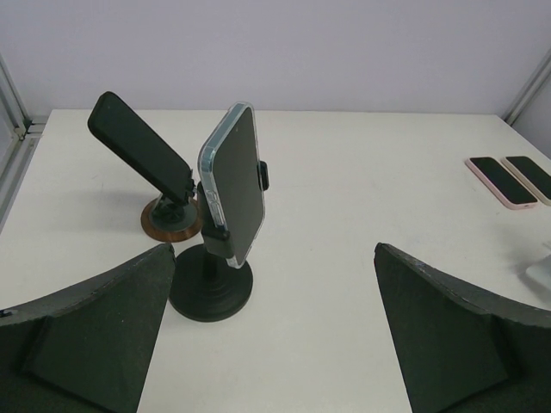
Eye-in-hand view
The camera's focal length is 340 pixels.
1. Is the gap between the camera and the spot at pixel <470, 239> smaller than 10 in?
No
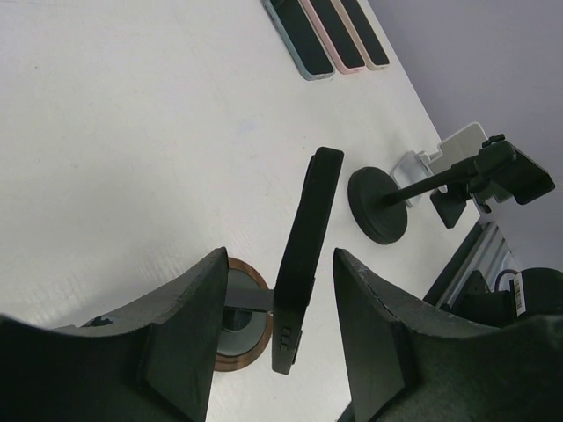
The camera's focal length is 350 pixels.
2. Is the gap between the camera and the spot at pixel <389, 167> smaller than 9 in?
No
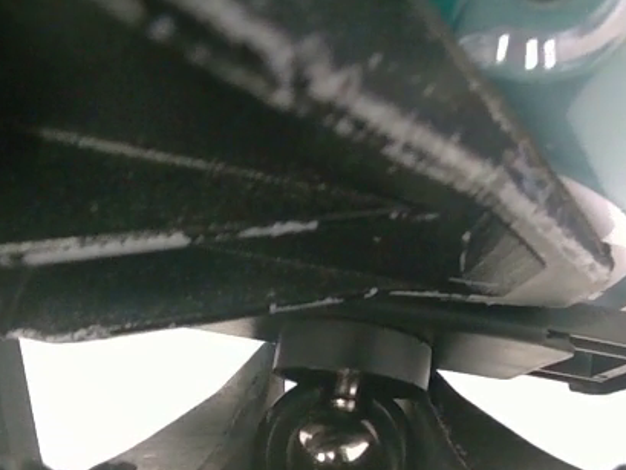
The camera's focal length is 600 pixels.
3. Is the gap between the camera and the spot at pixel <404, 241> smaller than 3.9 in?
Yes
